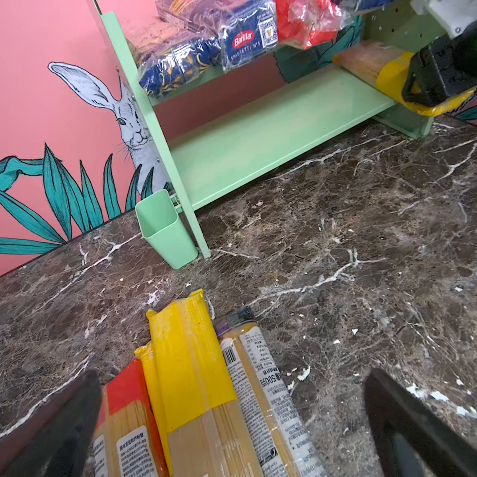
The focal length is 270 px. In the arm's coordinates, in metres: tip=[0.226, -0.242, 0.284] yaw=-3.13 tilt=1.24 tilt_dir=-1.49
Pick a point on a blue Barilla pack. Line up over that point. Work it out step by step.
Blue Barilla pack: at (247, 35)
Going straight down, the gripper lands at: (275, 461)
Gap right in the picture ≈ 0.028 m (measured in the arm's xy plane; from this camera angle, the point appears left of the landing spot)
Gap up in the picture ≈ 0.269 m
Picture right, in the arm's axes = (cos(yaw), sin(yaw)) = (cos(-3.13), sin(-3.13)) = (-1.000, -0.012)
Picture up, in the arm's axes = (-sin(yaw), cos(yaw)) = (0.012, -1.000)
Move = gap right · picture right + gap up · picture up = 0.028 · (-1.000, -0.012) + 0.269 · (0.012, -1.000) = (-0.025, -0.269) m
Target = tip + move = (0.226, -0.242) + (-0.025, -0.269) = (0.201, -0.511) m
Distance to move = √((-0.025)² + (-0.269)²) = 0.270 m
Lined up already (within 0.02 m)? 0.270 ≥ 0.02, so no
